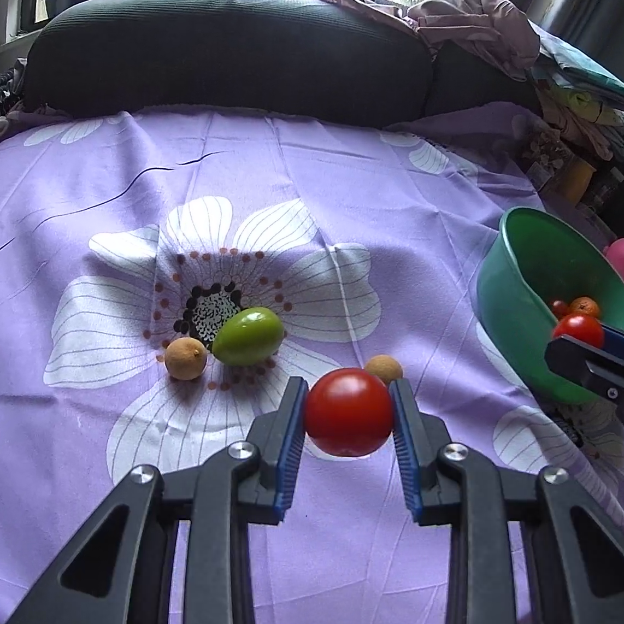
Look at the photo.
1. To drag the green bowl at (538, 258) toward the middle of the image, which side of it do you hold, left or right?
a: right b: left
b
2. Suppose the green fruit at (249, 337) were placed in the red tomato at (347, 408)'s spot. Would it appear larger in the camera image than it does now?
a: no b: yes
b
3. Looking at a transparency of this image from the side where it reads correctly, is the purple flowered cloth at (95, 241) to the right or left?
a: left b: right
a
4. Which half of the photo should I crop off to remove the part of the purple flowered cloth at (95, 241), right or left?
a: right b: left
b
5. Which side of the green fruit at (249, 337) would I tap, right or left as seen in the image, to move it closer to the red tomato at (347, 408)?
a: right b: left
b
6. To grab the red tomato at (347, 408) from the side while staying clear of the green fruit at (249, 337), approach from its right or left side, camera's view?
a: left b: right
b
